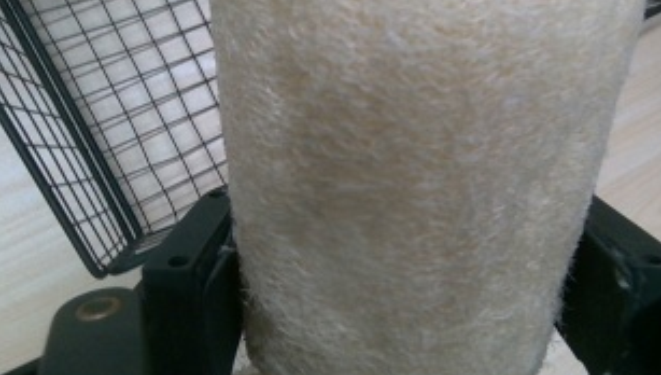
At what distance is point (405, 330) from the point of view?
6.2cm

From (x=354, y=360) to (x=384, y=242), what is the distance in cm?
2.0

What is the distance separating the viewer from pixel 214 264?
75 millimetres

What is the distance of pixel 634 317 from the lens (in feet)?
0.213

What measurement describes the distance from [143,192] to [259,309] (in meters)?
0.168

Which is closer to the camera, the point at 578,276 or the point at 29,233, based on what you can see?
the point at 578,276

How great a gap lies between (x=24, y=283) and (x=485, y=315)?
21.6cm

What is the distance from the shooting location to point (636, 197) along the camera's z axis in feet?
0.992

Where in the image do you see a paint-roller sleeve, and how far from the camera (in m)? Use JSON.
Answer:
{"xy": [410, 171], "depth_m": 0.051}

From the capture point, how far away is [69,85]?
211mm

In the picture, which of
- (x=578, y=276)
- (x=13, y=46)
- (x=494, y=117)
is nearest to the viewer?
(x=494, y=117)

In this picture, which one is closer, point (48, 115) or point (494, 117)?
point (494, 117)

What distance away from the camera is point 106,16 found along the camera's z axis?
214 millimetres

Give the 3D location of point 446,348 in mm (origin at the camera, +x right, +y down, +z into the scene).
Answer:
(16, 22, 63)

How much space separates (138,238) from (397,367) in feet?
0.591

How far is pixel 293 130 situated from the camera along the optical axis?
0.053 m

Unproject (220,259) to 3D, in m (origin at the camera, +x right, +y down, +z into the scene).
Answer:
(-0.017, 0.012, 0.076)

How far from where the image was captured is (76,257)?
0.216 meters
